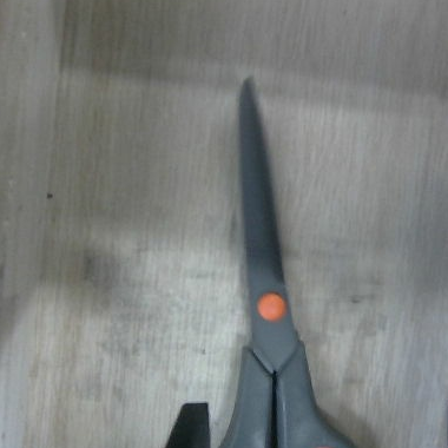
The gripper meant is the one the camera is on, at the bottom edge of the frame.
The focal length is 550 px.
(1) offset fingertips→the scissors seen at (277, 429), gripper frame, all three axes
Solution: 0.6 inches to the left, 0.8 inches down, 1.5 inches forward
